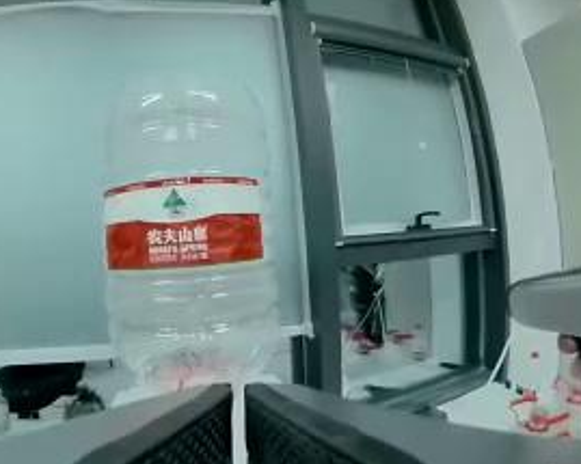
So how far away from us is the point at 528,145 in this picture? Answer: Somewhere near 4.0 feet.
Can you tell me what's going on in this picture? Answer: A big clear plastic bottle with a red and white label stands in front of a gripper, with dark-framed windows behind it.
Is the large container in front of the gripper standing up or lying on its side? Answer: It looks upright.
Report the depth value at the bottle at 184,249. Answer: Estimated at 1.1 feet.
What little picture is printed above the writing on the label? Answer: A green mountain-like triangle
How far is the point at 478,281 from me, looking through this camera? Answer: About 4.8 feet from the camera.
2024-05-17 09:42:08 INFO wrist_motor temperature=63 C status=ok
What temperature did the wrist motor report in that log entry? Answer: The wrist motor reported 63 C.
